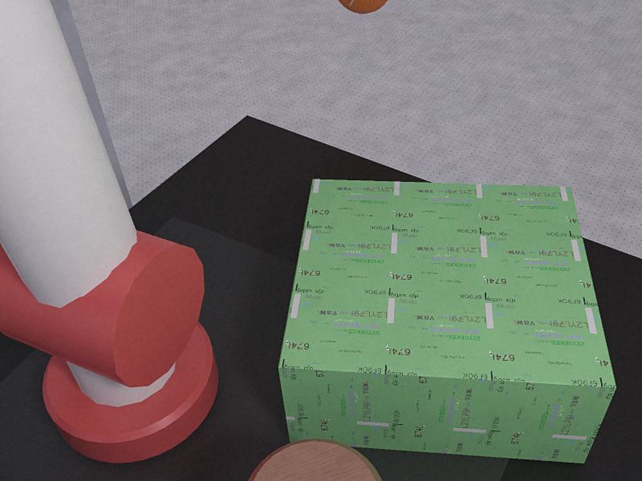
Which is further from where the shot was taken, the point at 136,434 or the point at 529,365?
the point at 136,434

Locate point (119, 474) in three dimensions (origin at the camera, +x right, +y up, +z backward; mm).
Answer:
(-139, -162, -486)

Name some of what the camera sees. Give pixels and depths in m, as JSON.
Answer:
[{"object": "box", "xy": [445, 322], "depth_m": 0.451}]

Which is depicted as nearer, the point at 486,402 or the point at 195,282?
the point at 486,402

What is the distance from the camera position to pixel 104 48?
2428mm

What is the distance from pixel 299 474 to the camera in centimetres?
36.1

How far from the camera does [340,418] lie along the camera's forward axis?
46.7 centimetres

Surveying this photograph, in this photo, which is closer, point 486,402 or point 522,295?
point 486,402

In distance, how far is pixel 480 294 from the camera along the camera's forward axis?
0.467 m

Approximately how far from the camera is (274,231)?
2.155ft

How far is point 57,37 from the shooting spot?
323mm

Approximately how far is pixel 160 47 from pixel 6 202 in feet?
7.210

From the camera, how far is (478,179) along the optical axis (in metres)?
1.825

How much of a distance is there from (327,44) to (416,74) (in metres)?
0.353

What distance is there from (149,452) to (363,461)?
0.187 meters

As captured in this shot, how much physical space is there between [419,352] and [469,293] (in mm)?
61

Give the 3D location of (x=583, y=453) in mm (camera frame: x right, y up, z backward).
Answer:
(174, -141, -465)

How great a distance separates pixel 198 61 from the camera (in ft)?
7.655
